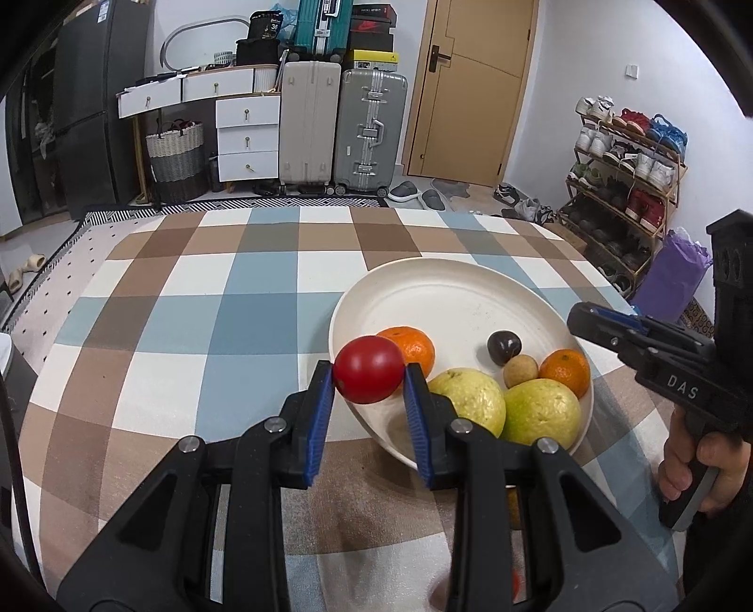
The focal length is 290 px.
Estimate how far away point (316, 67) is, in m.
1.06
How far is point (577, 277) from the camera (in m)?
0.33
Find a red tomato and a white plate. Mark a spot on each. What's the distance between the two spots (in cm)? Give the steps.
Red tomato: pixel (370, 366), depth ≈ 11.2 cm
White plate: pixel (459, 302), depth ≈ 24.5 cm
Offset across the image ≈ 8.1 cm
Depth offset = 24.5 − 11.2 = 13.3 cm
Distance = √(offset across the image² + depth offset²) = √(8.1² + 13.3²) = 15.6 cm
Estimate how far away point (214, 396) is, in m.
0.15
